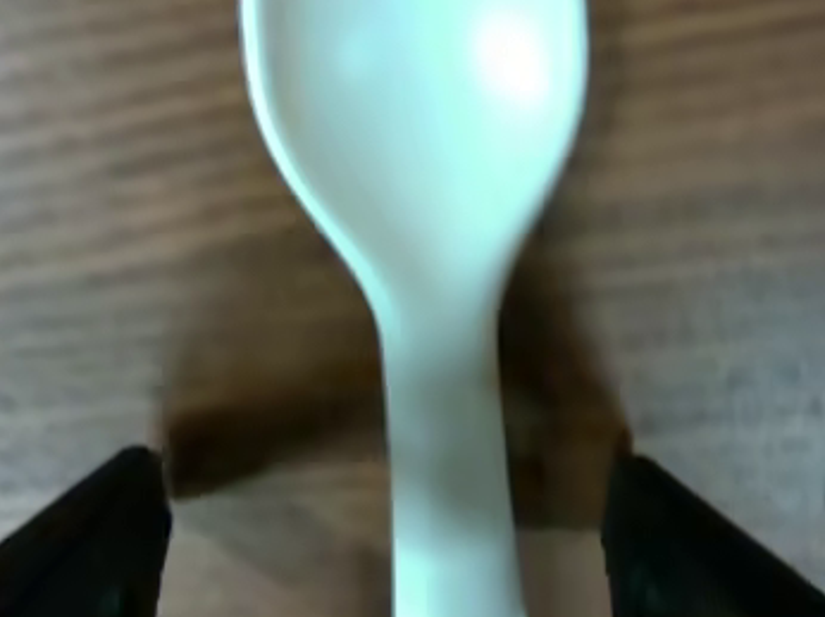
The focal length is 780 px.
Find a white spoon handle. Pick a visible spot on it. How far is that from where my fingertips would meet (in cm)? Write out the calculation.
Where the fingertips would meet: pixel (382, 486), depth ≈ 9.5 cm
White spoon handle: pixel (451, 503), depth ≈ 8.8 cm
Forward = object depth − fingertip depth = 8.8 − 9.5 = -0.7 cm
Right of the fingertips ≈ 0.8 cm
Down from the fingertips ≈ -0.1 cm
Straight-line distance = √(forward² + right² + down²) = √((-0.7)² + 0.8² + (-0.1)²) = 1.1 cm
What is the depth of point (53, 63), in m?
0.09
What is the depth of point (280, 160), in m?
0.08
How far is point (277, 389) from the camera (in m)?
0.10
